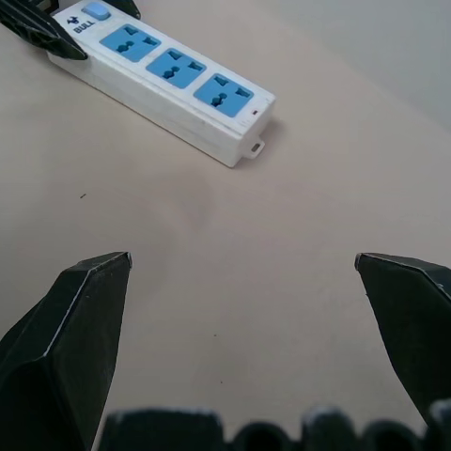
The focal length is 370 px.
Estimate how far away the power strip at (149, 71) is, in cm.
27.8
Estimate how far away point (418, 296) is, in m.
0.074
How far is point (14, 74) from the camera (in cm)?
29.1
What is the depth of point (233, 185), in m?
0.275
